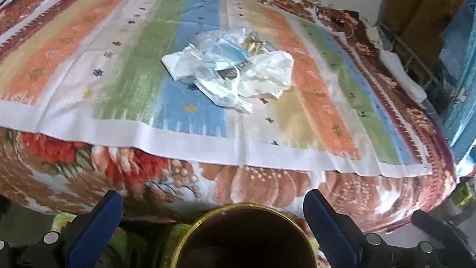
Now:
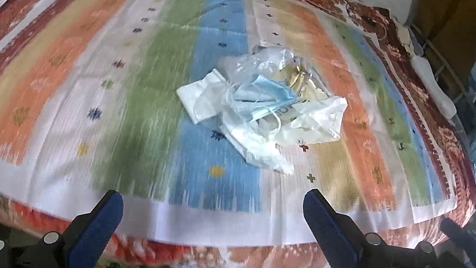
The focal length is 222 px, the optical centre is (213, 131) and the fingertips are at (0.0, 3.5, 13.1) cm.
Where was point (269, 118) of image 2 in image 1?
[231, 72]
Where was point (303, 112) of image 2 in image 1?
[255, 63]
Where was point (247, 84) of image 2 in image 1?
[213, 48]
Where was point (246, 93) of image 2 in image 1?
[213, 55]
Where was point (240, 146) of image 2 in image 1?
[209, 93]
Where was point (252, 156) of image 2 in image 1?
[218, 98]
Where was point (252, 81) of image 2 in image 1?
[216, 43]
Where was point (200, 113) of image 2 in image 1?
[179, 72]
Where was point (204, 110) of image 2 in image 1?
[182, 71]
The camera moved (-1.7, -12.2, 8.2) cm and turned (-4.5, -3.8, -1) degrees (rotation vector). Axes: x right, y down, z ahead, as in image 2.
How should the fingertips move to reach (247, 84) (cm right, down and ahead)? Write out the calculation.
Same point in image 1: (213, 48)
Lens distortion: too large to triangulate
Estimated depth ≈ 29.0 cm
Right of the camera ≈ 4.5 cm
Down from the camera ≈ -6.3 cm
From the fingertips = (right, down, depth) - fingertips = (4.5, -6.3, 29.0) - (0.0, 3.5, 13.1) = (4.5, -9.8, 15.9) cm
Is that point where the fingertips would close? no
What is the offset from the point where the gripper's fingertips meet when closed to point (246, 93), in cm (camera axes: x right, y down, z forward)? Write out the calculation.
Same point in image 1: (213, 55)
Lens distortion: too large to triangulate
Estimated depth ≈ 29.3 cm
Right of the camera ≈ 4.4 cm
Down from the camera ≈ -5.2 cm
From the fingertips = (right, down, depth) - fingertips = (4.4, -5.2, 29.3) - (0.0, 3.5, 13.1) = (4.4, -8.7, 16.2) cm
Is that point where the fingertips would close? no
